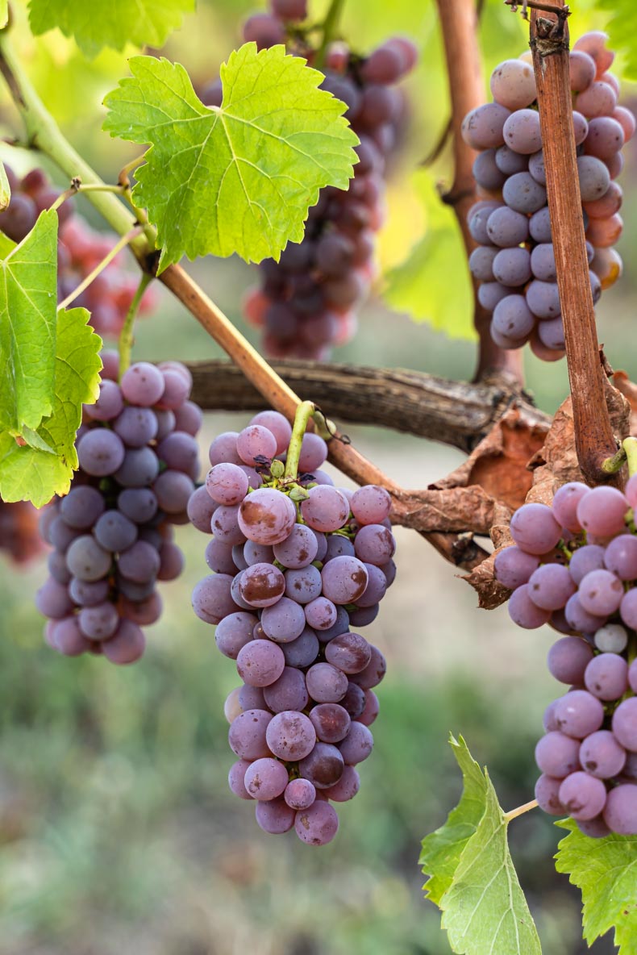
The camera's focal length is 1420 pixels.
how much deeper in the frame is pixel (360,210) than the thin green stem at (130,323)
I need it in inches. about 7.1 inches
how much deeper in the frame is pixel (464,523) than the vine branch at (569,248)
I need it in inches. about 3.1 inches
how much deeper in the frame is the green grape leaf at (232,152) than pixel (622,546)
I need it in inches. about 3.5 inches
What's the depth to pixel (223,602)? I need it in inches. about 16.4 inches
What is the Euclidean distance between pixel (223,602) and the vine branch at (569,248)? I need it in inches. about 5.5 inches
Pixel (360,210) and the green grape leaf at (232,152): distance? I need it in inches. about 9.9 inches
